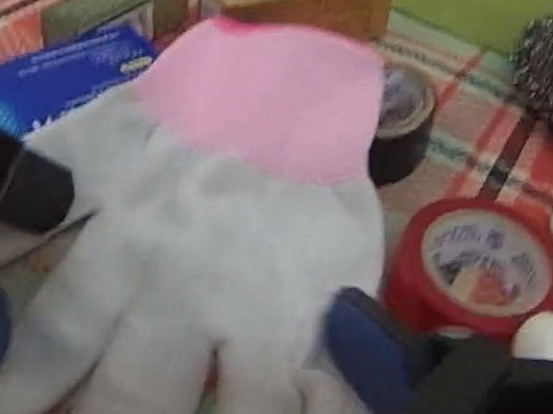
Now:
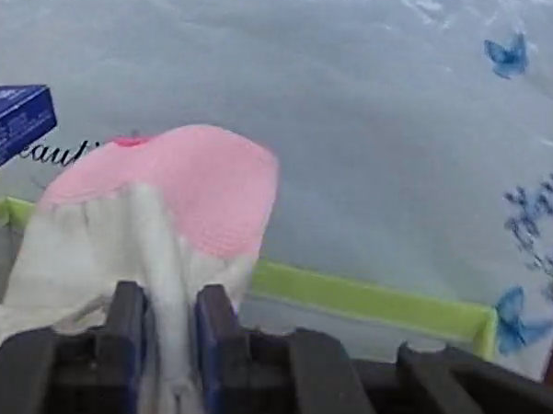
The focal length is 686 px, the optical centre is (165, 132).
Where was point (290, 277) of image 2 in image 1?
out of view
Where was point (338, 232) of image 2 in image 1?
out of view
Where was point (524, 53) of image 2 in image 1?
out of view
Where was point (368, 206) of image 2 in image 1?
out of view
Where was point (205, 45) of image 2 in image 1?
out of view
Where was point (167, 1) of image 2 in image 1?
out of view
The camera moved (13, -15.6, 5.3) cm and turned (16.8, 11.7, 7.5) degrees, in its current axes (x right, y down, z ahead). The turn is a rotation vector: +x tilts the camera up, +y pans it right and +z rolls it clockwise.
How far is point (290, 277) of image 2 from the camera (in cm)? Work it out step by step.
In image 1: out of view, so can't triangulate
Estimated depth ≈ 32.6 cm
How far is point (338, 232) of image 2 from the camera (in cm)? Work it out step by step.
In image 1: out of view, so can't triangulate
Estimated depth ≈ 31.5 cm
